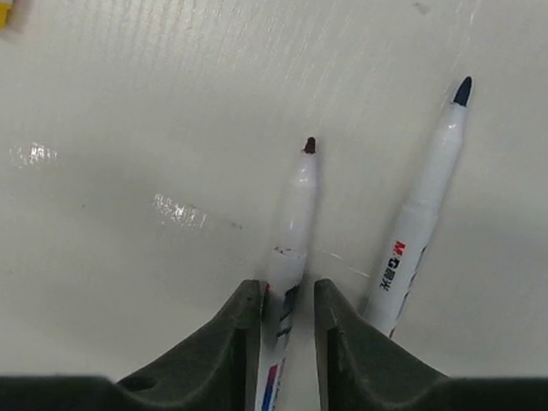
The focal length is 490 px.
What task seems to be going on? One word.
Grasping
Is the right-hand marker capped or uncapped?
Uncapped
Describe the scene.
Two white markers with exposed tips lie on a pale, slightly shiny surface, one with a dark reddish tip and the other with a dark bluish tip. A black gripper reaches in from the bottom, with its two fingers on either side of the reddish-tipped marker. Part of a yellow object shows in the top left corner.
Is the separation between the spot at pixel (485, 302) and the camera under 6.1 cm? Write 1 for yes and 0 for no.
0
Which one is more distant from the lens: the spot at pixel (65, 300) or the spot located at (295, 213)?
the spot at pixel (65, 300)
